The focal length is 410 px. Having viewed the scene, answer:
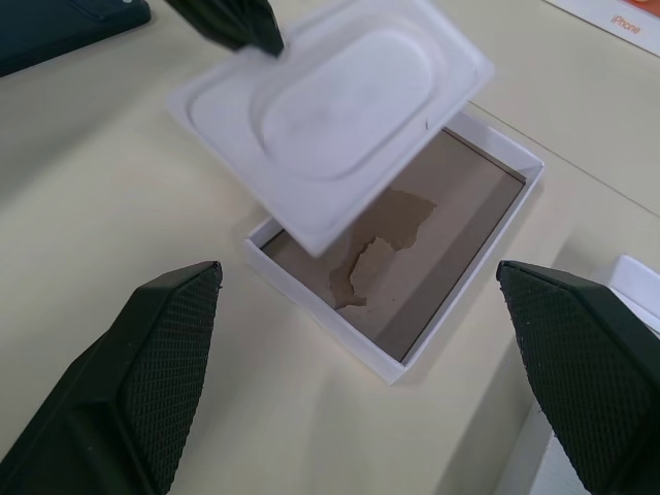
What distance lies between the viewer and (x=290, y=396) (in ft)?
0.533

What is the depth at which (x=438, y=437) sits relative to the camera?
0.163 meters

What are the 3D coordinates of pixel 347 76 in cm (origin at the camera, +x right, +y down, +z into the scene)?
(1.0, -7.9, 18.8)

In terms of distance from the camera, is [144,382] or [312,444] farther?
[312,444]

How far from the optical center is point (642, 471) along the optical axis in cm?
6.1

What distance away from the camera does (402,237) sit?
0.699ft

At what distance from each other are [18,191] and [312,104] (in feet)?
0.488

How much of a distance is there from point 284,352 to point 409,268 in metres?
0.075

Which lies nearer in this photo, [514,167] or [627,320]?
[627,320]

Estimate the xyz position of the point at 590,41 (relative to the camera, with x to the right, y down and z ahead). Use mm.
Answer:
(250, -194, 378)

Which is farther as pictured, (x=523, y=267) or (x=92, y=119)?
(x=92, y=119)

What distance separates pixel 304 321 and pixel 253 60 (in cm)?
11.5

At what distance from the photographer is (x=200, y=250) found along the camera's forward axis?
0.628ft

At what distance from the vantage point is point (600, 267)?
0.730ft

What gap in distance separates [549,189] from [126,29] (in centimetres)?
29.9

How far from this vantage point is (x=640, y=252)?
23.6 cm

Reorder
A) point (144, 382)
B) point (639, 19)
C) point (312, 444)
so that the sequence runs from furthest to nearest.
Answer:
point (639, 19) → point (312, 444) → point (144, 382)

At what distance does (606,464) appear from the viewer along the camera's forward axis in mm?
64

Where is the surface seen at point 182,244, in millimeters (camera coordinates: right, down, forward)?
(-67, -1, 192)

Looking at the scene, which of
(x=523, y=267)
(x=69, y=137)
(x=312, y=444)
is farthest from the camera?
(x=69, y=137)

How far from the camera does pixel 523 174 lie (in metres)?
0.258

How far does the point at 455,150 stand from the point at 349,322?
14.3 cm

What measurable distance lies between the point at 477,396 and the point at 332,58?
0.164 metres
